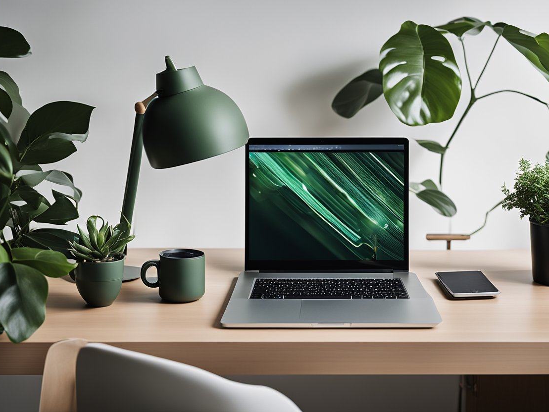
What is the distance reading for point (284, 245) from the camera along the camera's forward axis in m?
1.25

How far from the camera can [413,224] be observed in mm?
1624

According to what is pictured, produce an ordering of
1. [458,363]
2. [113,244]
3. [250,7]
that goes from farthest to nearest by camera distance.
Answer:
[250,7]
[113,244]
[458,363]

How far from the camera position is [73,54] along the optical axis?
5.04 ft

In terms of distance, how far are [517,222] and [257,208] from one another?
34.4 inches

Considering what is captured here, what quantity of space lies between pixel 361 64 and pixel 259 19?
12.6 inches

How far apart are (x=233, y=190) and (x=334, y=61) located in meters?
0.48

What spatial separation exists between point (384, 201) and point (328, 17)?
0.61m

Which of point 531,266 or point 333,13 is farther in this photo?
point 333,13

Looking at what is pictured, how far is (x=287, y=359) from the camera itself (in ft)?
2.86

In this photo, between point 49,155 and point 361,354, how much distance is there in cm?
69

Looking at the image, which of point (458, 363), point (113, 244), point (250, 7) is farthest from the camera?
point (250, 7)

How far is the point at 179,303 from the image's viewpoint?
106 cm

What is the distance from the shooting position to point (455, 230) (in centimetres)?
163

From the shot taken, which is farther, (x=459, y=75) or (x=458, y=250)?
(x=458, y=250)

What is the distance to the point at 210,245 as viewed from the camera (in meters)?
1.64

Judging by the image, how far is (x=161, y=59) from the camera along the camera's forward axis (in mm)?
1538

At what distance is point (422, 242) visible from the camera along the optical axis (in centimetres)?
163

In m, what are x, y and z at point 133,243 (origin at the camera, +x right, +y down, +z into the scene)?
(-0.43, 0.12, 1.63)

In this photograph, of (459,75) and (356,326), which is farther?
(459,75)

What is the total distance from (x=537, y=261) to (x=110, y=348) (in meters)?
0.92

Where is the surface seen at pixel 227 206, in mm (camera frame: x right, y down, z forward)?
(-142, 2, 1617)

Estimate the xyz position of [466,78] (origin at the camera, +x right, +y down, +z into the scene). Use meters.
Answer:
(0.55, -0.37, 1.54)
